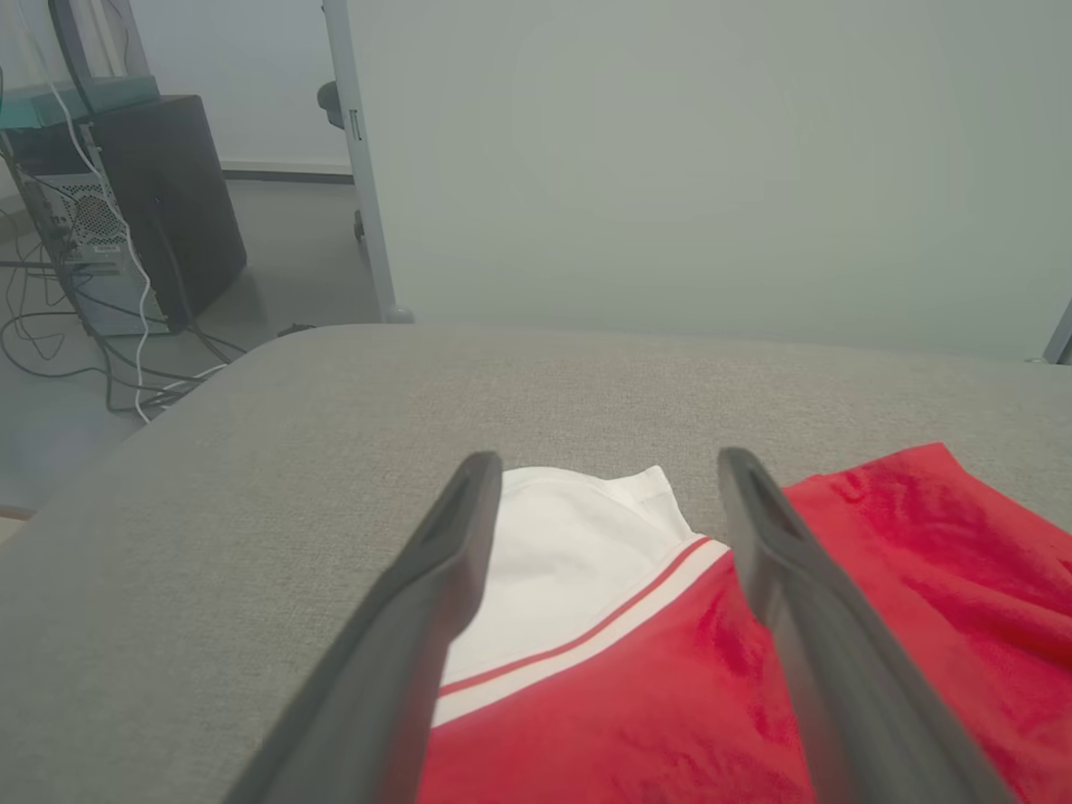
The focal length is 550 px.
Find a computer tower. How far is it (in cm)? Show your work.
Pixel: (145, 141)
Opposite edges: (99, 112), (164, 330)
Size in pixels = sqrt((164 - 99)^2 + (330 - 112)^2) = 227 px
Physical size: about 45.8 cm
Depth = focal length * physical size / size in pixels = 550 * 45.8 / 227 = 111.0 cm
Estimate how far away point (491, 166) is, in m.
0.714
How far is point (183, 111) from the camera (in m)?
1.300
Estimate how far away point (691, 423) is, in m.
0.362
